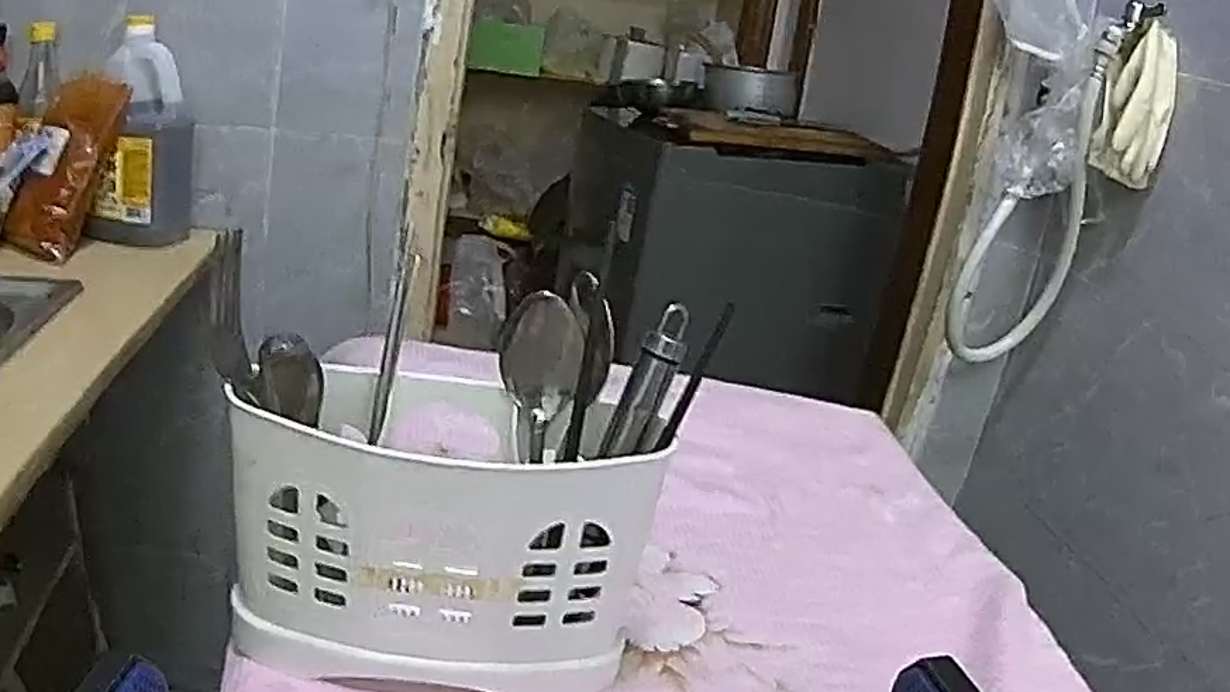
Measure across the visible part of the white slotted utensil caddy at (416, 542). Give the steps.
True size ≈ 17.3 cm
Edge pixels: (234, 496), (627, 596)
Size in pixels = sqrt((627 - 234)^2 + (596 - 496)^2) = 406 px
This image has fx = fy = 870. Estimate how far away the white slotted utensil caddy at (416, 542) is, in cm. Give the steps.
Depth = focal length * true size / size in pixels = 870 * 17.3 / 406 = 37.1 cm
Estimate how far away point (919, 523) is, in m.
0.582
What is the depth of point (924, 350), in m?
1.122
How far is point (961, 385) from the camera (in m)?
1.121
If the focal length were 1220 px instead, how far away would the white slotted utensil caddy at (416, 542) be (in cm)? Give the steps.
Depth = focal length * true size / size in pixels = 1220 * 17.3 / 406 = 52.0 cm
